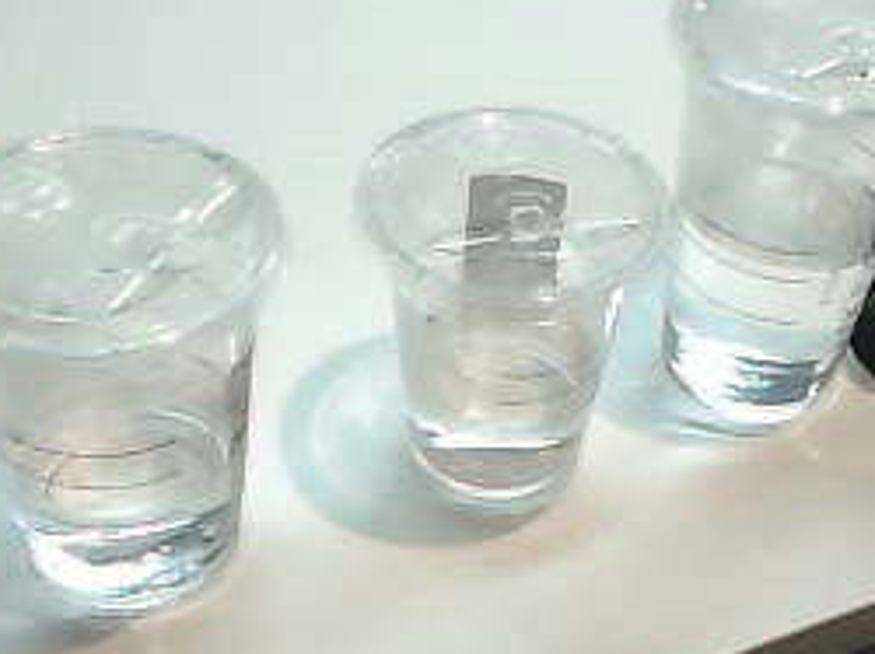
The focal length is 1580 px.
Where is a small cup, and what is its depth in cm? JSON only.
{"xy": [96, 264], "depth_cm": 41.7}
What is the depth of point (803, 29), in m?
0.498
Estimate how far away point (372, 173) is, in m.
0.483
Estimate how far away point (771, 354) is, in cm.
54.7
